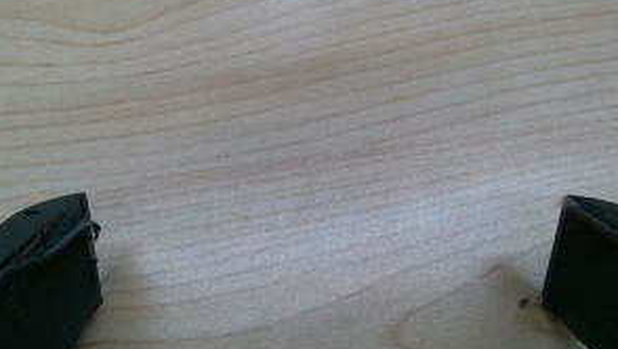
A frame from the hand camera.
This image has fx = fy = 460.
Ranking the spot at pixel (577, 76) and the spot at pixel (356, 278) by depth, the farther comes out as the spot at pixel (577, 76).
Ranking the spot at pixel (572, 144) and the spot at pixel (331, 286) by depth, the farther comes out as the spot at pixel (572, 144).
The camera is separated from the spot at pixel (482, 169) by 11.5 centimeters.
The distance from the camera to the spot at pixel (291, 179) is 11.1 centimeters.
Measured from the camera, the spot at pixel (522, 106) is 12.5 centimeters away.
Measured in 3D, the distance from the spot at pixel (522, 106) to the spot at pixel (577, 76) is 1.9 centimeters.
